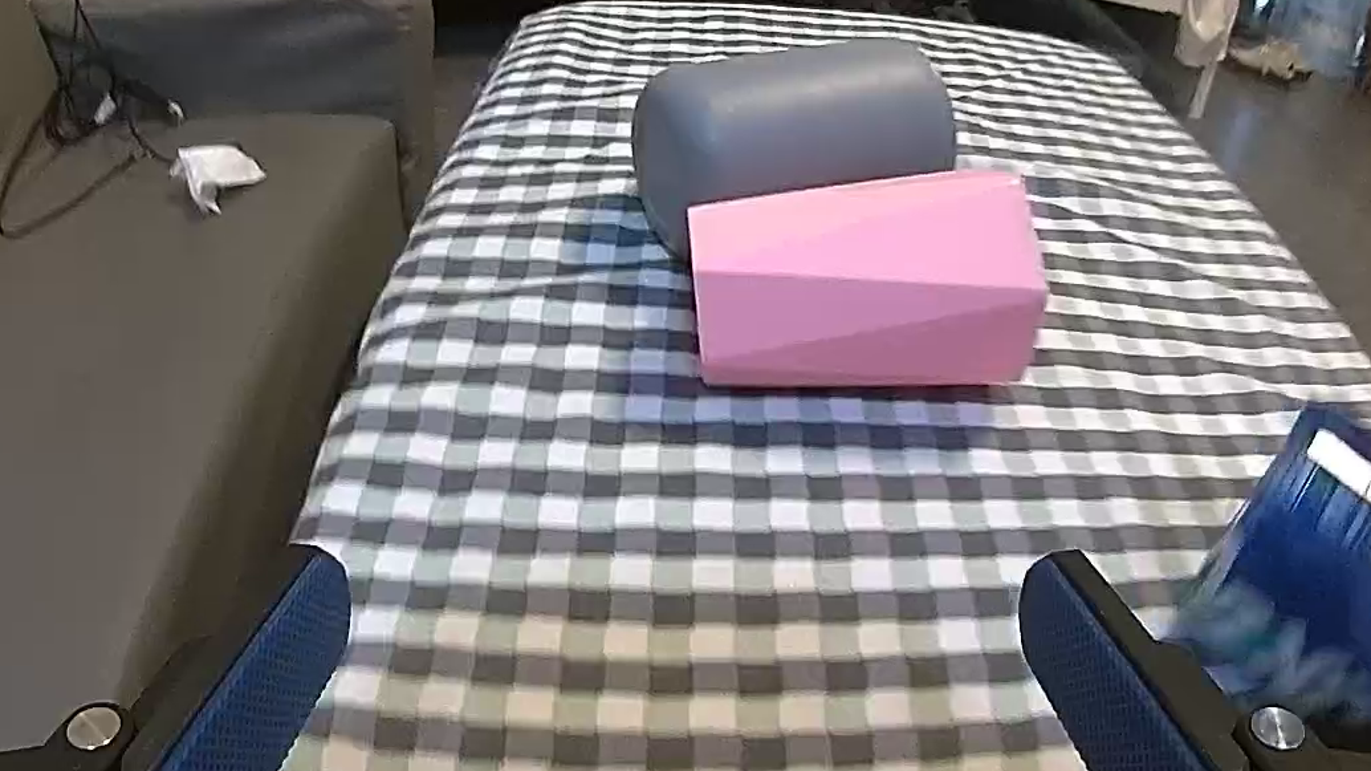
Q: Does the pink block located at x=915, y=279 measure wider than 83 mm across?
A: no
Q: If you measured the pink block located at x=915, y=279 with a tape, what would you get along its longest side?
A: about 96 mm
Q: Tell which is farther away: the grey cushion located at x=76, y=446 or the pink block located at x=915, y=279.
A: the grey cushion
